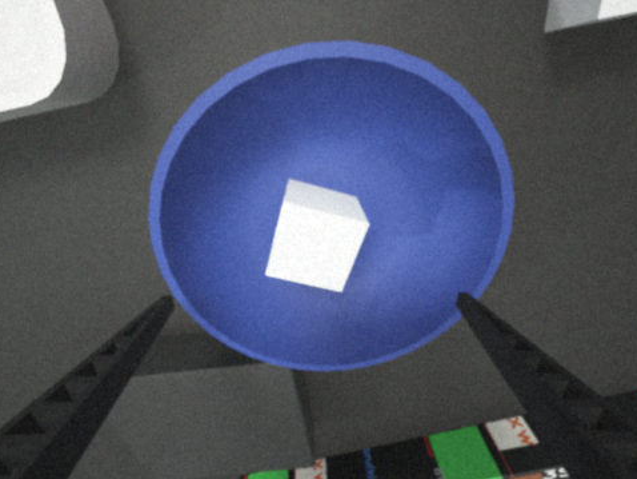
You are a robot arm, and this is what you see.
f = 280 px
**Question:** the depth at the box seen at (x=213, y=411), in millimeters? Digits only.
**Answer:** 128

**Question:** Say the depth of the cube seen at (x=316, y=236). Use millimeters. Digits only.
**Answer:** 83

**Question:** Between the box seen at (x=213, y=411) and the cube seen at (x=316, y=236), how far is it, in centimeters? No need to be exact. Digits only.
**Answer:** 10

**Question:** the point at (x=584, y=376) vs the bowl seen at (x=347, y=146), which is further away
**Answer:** point at (x=584, y=376)

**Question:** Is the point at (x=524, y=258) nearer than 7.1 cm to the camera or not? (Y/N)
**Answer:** N

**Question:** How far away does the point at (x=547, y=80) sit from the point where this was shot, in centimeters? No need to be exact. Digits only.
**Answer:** 9

